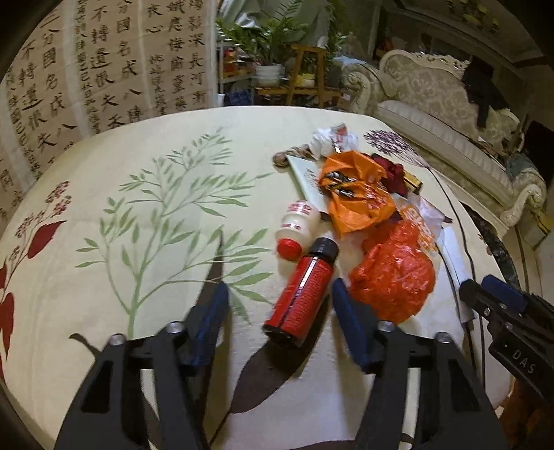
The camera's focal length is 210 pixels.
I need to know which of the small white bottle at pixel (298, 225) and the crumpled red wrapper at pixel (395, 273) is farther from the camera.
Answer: small white bottle
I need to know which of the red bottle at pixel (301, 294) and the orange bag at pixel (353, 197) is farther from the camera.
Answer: orange bag
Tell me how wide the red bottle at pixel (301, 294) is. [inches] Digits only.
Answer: 0.9
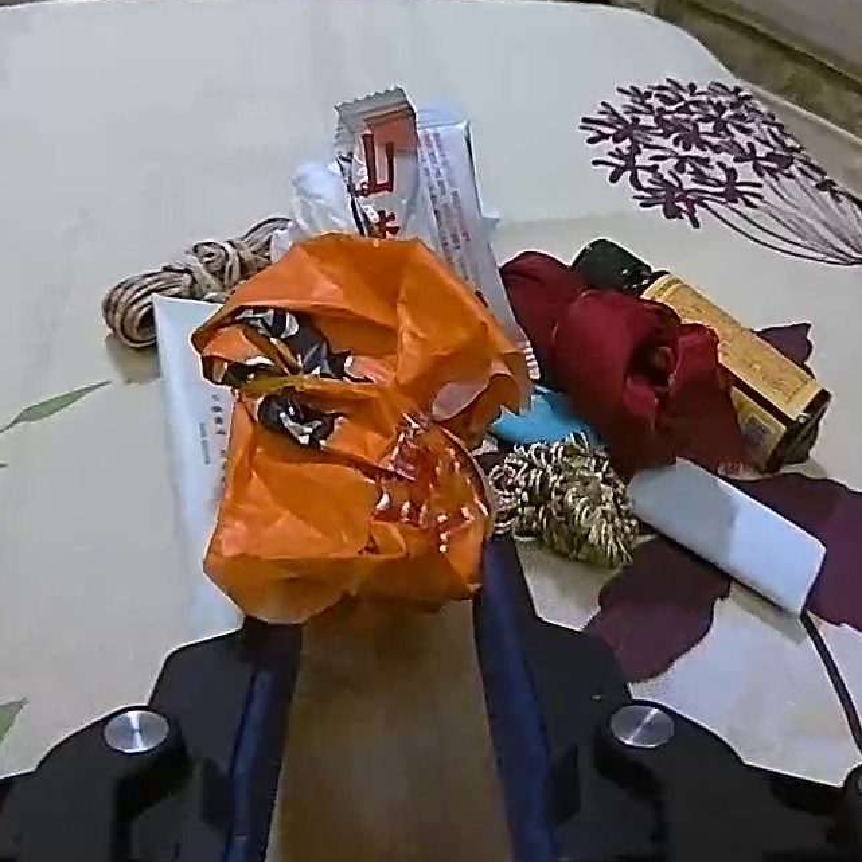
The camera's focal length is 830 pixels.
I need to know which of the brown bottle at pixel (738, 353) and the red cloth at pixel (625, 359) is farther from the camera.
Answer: brown bottle
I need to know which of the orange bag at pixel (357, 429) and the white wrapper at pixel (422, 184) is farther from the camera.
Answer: white wrapper
